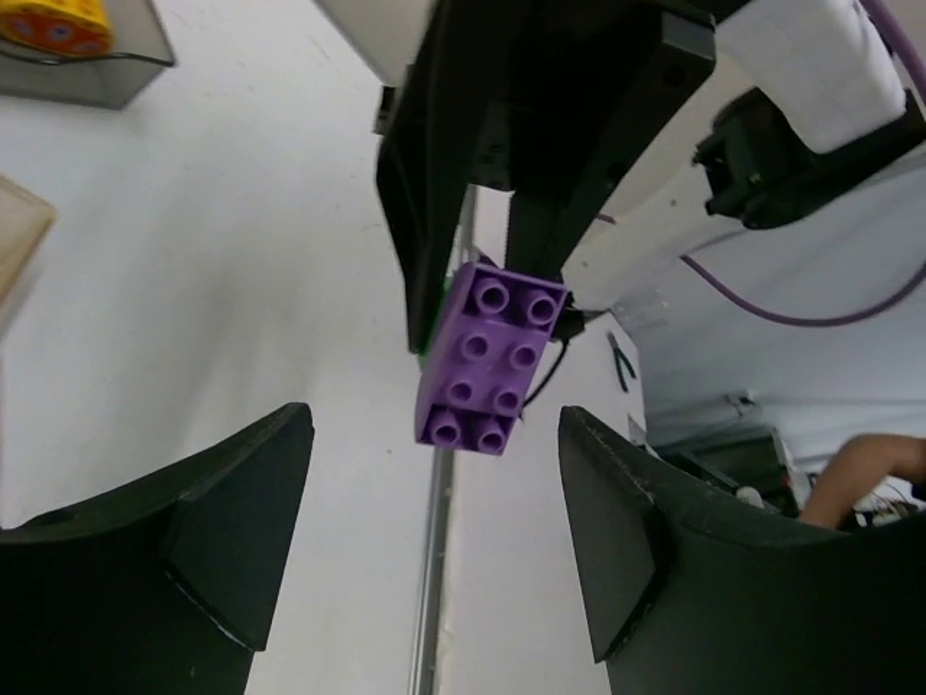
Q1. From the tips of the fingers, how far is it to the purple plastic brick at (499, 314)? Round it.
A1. About 4 cm

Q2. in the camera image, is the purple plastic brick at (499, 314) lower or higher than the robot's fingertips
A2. Higher

